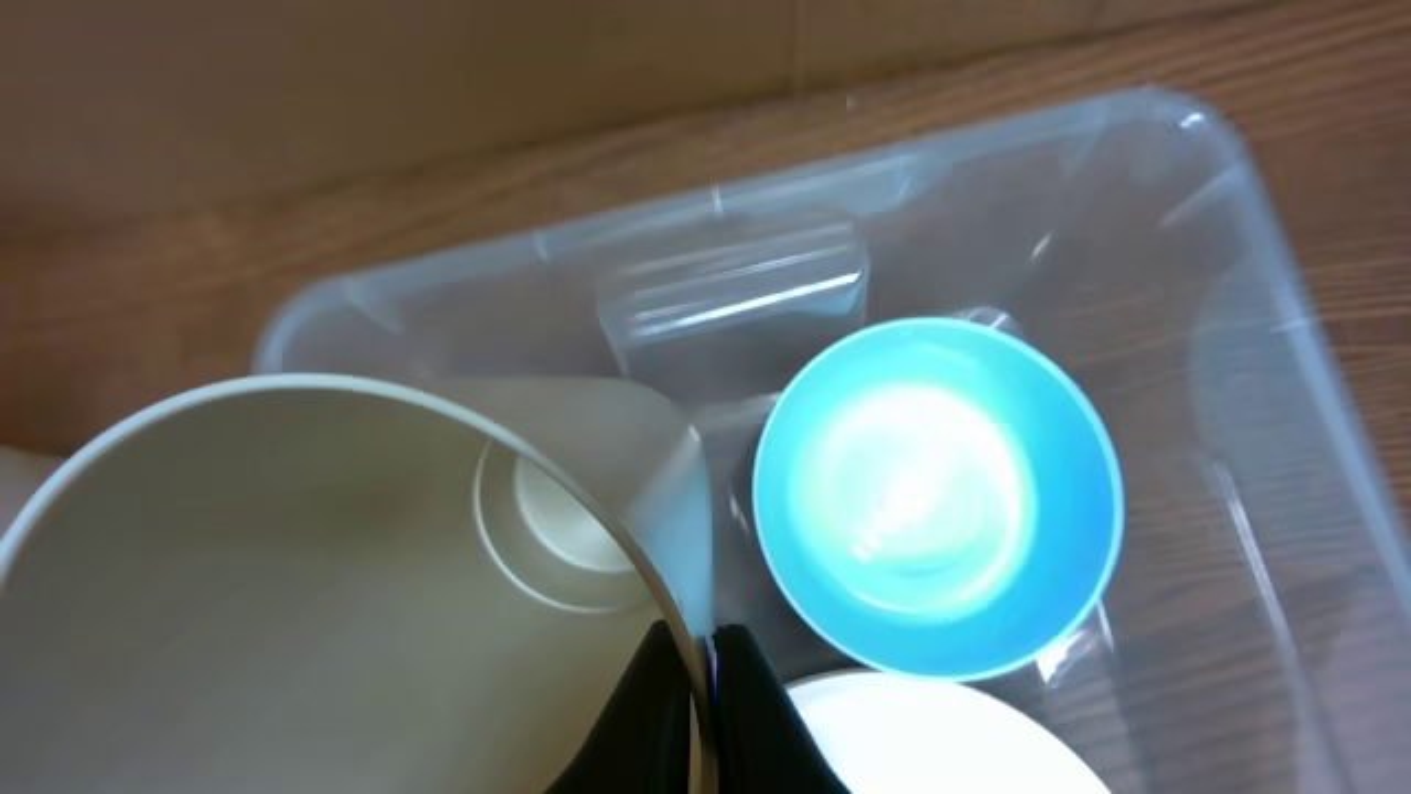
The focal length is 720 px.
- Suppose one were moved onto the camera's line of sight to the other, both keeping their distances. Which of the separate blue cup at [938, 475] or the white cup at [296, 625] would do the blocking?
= the white cup
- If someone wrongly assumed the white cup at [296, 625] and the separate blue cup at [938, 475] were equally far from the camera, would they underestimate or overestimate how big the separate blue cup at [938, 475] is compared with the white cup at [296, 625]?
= underestimate
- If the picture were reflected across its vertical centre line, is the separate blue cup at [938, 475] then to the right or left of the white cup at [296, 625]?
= left
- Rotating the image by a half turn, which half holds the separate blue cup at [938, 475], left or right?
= left
